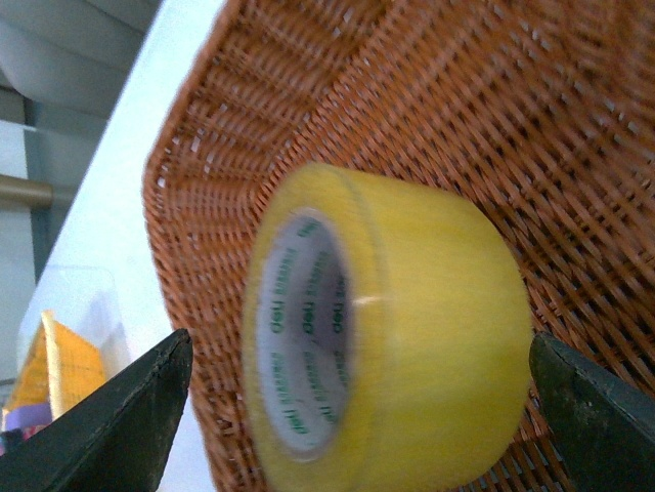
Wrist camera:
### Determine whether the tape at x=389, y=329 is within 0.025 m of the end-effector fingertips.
yes

